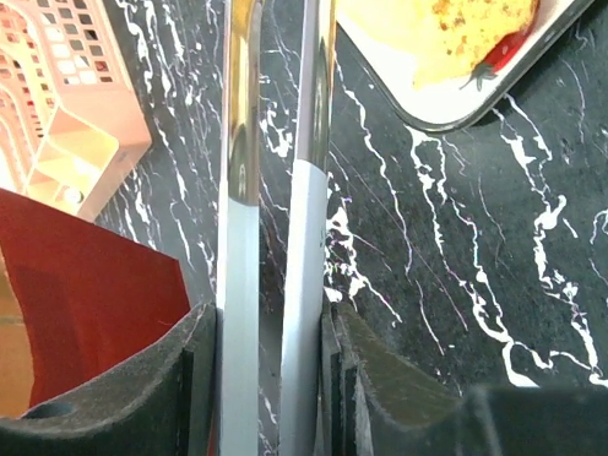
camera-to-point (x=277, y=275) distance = 19.2 in.
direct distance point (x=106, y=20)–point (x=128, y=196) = 8.7 in.
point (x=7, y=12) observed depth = 25.9 in.
